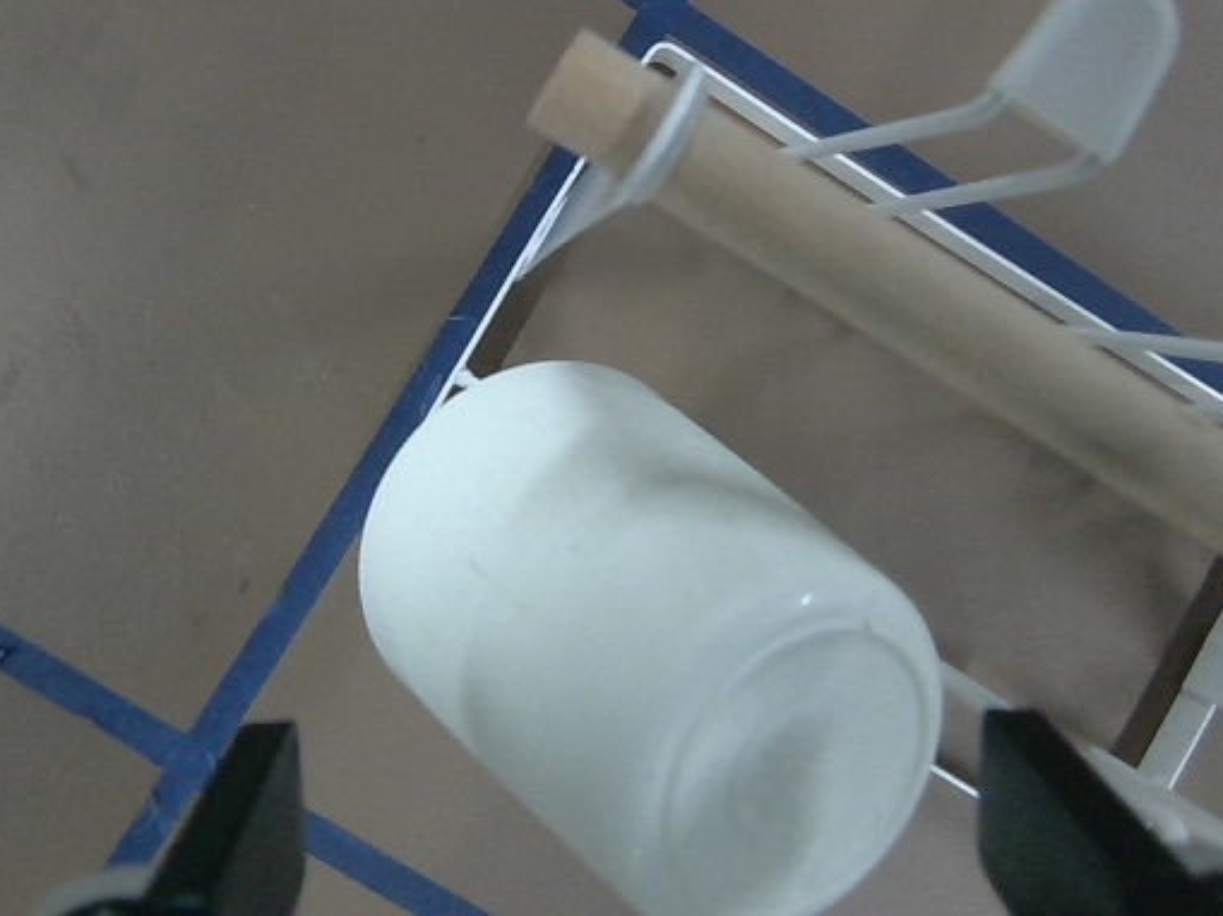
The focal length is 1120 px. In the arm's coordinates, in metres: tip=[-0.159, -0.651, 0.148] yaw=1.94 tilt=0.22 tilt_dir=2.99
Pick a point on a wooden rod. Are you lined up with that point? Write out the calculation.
Wooden rod: pixel (931, 316)
Spot straight below the gripper: (632, 741)
Gap right in the image ~ 0.034 m
Gap up in the image ~ 0.058 m
Image right, in the arm's axes = (cos(yaw), sin(yaw)) = (cos(1.94), sin(1.94)) = (-0.361, 0.933)
Image up, in the arm's axes = (-sin(yaw), cos(yaw)) = (-0.933, -0.361)
Move = gap right * image right + gap up * image up = 0.034 * (-0.361, 0.933) + 0.058 * (-0.933, -0.361) = (-0.066, 0.011) m
New position = tip + move = (-0.159, -0.651) + (-0.066, 0.011) = (-0.225, -0.640) m
Distance to move = sqrt((-0.066)**2 + 0.011**2) = 0.067 m
Lined up (within 0.02 m)? 0.067 >= 0.02, so no
